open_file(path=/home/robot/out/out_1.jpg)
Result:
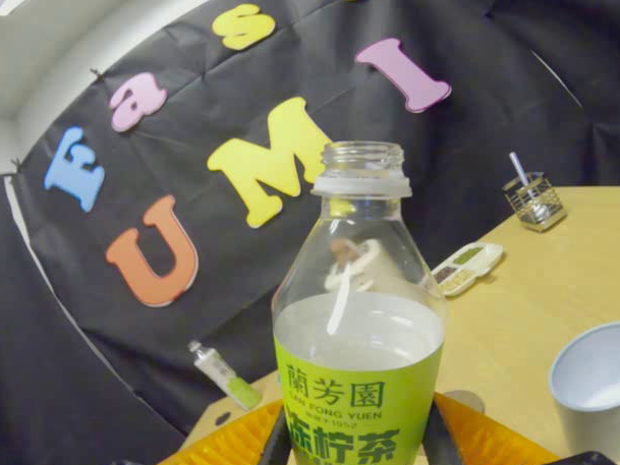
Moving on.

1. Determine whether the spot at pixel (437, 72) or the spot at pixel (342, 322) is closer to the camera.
The spot at pixel (342, 322) is nearer the lens.
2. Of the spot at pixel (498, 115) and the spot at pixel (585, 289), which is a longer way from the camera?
Probably the spot at pixel (498, 115).
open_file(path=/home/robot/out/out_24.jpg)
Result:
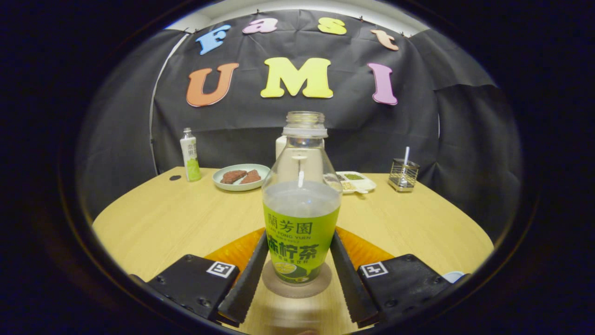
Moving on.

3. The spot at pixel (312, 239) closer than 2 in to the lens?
No
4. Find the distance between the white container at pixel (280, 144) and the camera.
Maybe 13.8 in.
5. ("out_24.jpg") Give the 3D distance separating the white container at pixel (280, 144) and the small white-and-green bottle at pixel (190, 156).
~13.3 in
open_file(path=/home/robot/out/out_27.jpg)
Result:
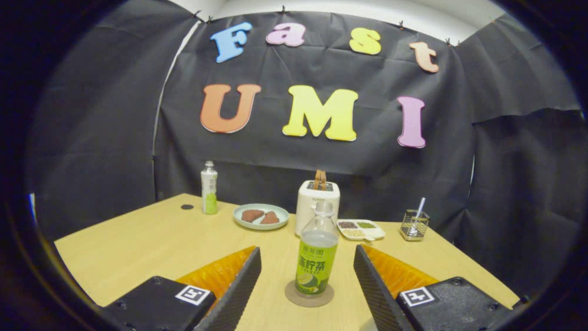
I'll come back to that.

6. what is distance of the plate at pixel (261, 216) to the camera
26.9 in, roughly.
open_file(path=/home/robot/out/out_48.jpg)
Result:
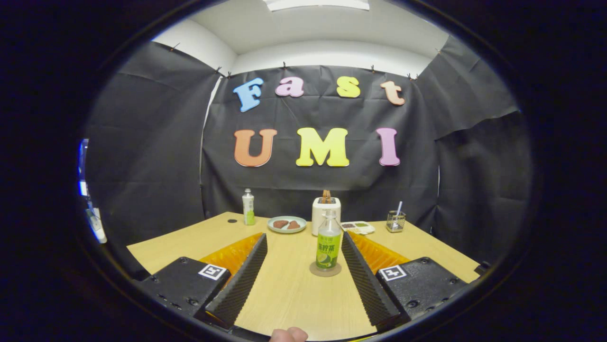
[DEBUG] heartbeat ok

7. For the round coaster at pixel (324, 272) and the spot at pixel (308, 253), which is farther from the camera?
That's the spot at pixel (308, 253).
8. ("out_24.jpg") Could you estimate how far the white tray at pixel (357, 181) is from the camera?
The camera is 18.0 in from the white tray at pixel (357, 181).
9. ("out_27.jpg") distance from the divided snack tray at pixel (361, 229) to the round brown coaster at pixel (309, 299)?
They're about 14.9 in apart.
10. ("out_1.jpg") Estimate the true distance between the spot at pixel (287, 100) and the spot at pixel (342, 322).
Roughly 35.2 in in a straight line.
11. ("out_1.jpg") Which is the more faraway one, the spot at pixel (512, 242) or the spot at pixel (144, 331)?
The farther one is the spot at pixel (144, 331).
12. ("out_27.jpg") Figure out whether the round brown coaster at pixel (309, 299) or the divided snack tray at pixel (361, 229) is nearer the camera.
the round brown coaster
